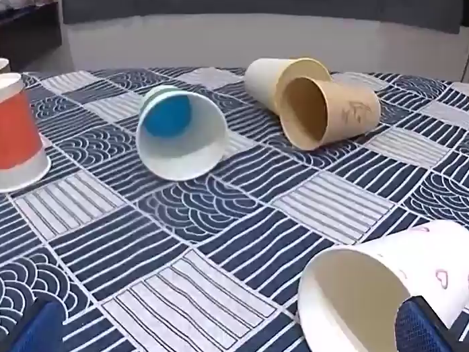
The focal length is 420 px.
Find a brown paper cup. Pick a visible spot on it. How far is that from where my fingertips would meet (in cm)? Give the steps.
Where the fingertips would meet: at (226, 300), depth ≈ 12.9 cm
Brown paper cup: at (305, 110), depth ≈ 40.9 cm
Ahead = object depth - fingertip depth = 40.9 - 12.9 = 28.0 cm
Right of the fingertips ≈ 8.2 cm
Down from the fingertips ≈ -11.3 cm
Total distance = sqrt(ahead^2 + right^2 + down^2) = sqrt(28.0^2 + 8.2^2 + (-11.3)^2) = 31.3 cm
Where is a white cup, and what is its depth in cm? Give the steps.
Location: (182, 137)
Edge pixels: (138, 126), (227, 144)
Span in pixels = sqrt((227 - 138)^2 + (144 - 126)^2) = 91 px
Real span ≈ 7.7 cm
Depth = focal length * real span / span in pixels = 420 * 7.7 / 91 = 35.5 cm
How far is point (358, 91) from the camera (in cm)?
38.7
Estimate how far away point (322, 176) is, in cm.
35.1
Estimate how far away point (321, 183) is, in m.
0.343
